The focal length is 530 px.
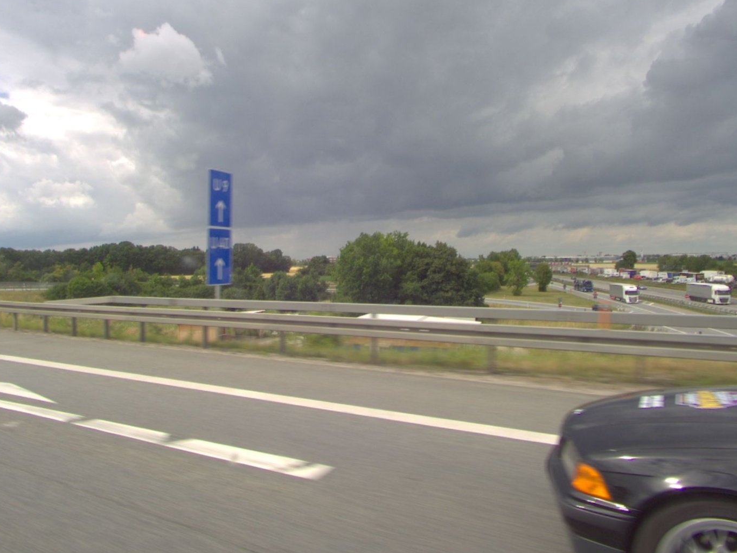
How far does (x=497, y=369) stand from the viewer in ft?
28.6

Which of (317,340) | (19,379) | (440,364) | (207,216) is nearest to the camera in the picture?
(19,379)

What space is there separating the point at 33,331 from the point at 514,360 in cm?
1200

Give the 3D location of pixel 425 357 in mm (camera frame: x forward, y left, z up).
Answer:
(9787, -1020, -1402)

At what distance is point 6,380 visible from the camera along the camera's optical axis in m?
6.80

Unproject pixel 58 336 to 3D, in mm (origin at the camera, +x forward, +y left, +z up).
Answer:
(11864, 7338, -1373)

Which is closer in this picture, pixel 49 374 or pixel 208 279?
pixel 49 374

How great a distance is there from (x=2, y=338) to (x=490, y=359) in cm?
1067

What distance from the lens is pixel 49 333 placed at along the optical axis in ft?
41.9

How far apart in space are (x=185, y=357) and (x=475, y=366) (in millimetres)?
4984

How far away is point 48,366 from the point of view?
26.2ft

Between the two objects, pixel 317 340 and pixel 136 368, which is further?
pixel 317 340

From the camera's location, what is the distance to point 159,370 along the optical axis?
7.81m

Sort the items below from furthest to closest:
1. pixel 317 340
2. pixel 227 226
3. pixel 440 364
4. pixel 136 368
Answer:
pixel 317 340
pixel 227 226
pixel 440 364
pixel 136 368

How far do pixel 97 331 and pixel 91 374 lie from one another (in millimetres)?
6887

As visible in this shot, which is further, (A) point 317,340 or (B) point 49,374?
(A) point 317,340

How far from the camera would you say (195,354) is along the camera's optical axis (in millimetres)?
9471

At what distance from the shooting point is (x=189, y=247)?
458 inches

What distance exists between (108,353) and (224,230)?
152 inches

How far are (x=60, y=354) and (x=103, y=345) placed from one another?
137 centimetres

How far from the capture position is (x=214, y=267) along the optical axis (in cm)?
1168

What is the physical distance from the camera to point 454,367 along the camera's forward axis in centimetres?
901

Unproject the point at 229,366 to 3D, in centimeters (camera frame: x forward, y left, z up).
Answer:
(828, 223, -138)
